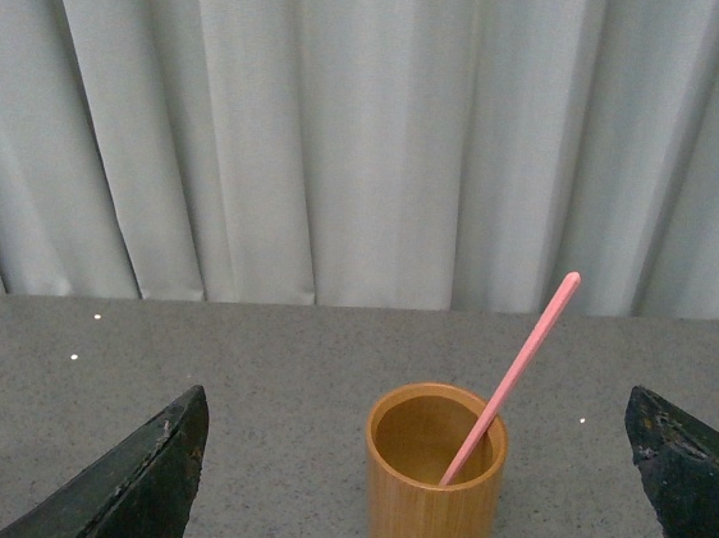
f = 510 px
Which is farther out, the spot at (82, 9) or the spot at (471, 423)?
the spot at (82, 9)

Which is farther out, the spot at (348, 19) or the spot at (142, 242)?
the spot at (142, 242)

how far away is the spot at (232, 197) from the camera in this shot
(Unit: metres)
0.560 m

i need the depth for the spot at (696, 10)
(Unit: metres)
0.474 m

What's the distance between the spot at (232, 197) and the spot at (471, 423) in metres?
0.366 m

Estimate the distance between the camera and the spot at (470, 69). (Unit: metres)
0.524 m

